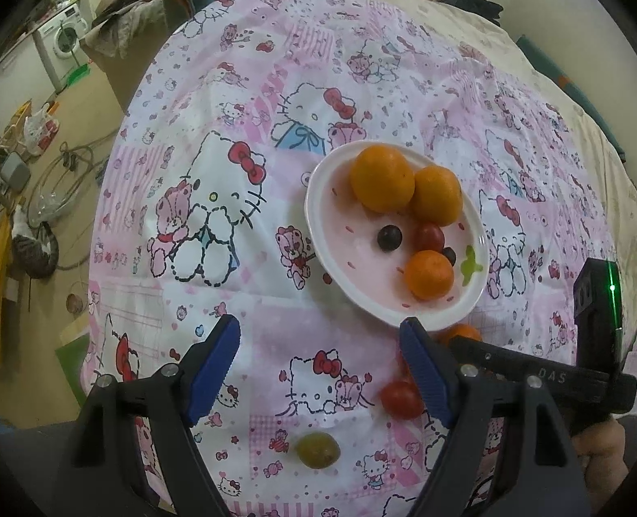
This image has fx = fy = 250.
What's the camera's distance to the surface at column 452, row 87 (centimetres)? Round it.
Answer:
33 centimetres
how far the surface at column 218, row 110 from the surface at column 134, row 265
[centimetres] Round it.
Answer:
17 centimetres
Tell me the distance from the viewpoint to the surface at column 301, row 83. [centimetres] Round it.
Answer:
28 centimetres
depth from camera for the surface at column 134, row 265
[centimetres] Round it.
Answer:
18 centimetres
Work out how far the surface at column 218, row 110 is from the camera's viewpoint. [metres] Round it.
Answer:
0.21 metres
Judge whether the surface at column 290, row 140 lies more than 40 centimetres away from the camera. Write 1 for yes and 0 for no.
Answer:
0
